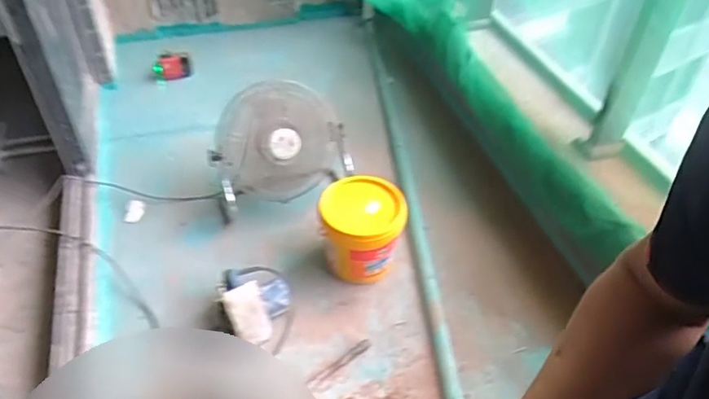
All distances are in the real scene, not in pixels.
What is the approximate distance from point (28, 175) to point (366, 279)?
119.8 cm

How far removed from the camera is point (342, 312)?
1.61 meters

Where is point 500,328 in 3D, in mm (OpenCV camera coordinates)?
(438, 387, 1659)

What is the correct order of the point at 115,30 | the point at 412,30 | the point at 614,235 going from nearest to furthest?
the point at 614,235, the point at 115,30, the point at 412,30

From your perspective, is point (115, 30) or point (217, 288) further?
point (115, 30)

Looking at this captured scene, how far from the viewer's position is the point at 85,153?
5.788 feet

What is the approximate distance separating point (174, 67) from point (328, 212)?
1.14 m

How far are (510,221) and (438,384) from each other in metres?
0.67

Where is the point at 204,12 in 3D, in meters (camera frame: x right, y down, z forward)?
(-0.685, -0.857, 2.537)

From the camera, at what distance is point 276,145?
5.706 feet

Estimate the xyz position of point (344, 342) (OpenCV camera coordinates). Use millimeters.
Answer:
(-29, 400, 1550)

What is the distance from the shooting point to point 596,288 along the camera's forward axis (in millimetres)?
498

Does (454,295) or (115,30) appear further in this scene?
(115,30)

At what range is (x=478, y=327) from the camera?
1.65m

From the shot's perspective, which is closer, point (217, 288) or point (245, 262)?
point (217, 288)

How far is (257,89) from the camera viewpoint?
71.65 inches

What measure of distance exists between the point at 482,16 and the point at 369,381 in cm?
183.3

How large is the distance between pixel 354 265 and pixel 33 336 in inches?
35.07

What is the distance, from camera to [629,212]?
1634 millimetres

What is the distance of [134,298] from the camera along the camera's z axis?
5.240ft

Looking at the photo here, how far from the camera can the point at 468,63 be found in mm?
2284

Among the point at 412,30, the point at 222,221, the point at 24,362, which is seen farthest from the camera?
the point at 412,30

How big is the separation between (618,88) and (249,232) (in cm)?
124.2
